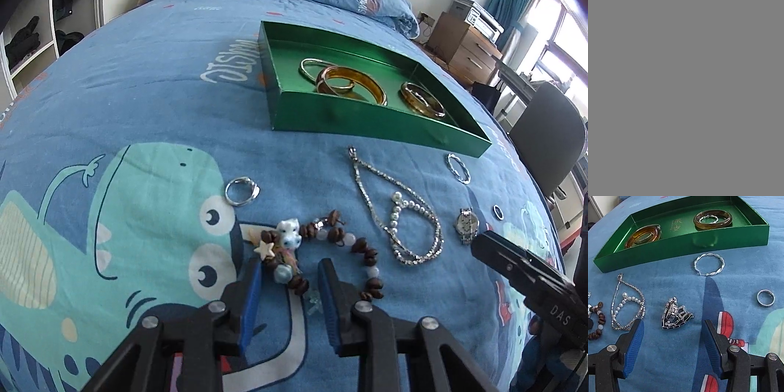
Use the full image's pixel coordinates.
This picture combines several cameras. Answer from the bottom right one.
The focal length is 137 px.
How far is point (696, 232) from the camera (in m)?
0.17
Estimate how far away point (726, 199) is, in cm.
28.9
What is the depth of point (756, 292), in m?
0.13
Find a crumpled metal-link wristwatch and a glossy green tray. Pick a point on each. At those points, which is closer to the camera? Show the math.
Crumpled metal-link wristwatch: at (675, 316), depth ≈ 13.4 cm
Glossy green tray: at (683, 250), depth ≈ 19.2 cm
Comparison: 13.4 < 19.2
Closer: crumpled metal-link wristwatch
